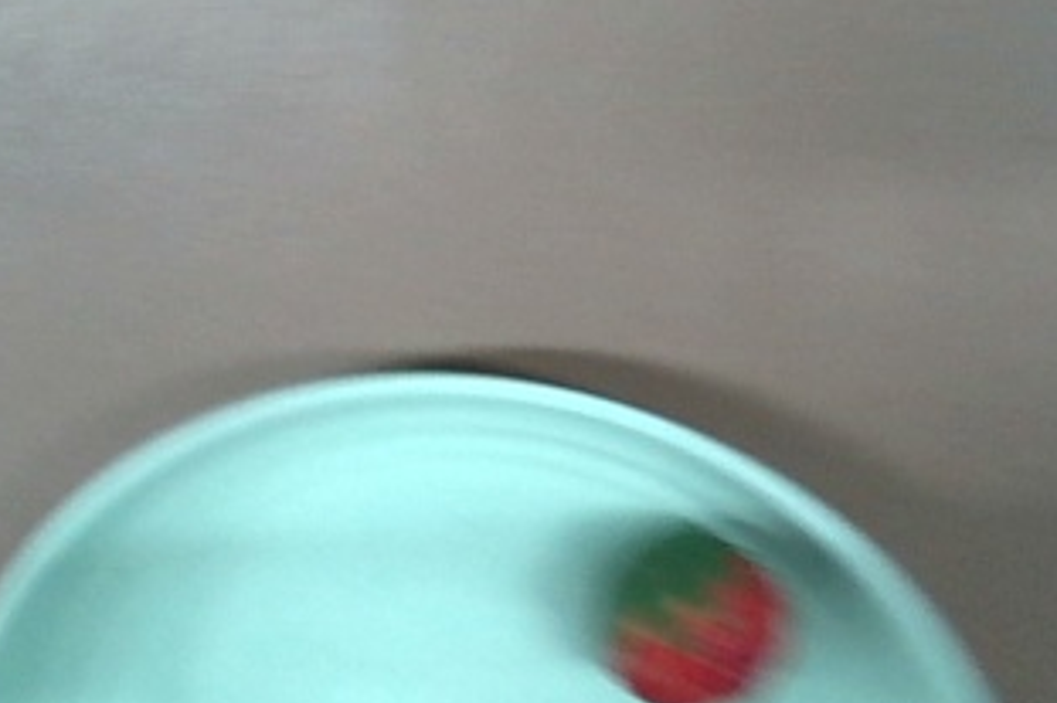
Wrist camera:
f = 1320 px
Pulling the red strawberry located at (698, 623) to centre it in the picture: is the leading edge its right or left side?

left

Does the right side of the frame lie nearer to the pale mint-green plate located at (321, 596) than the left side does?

no

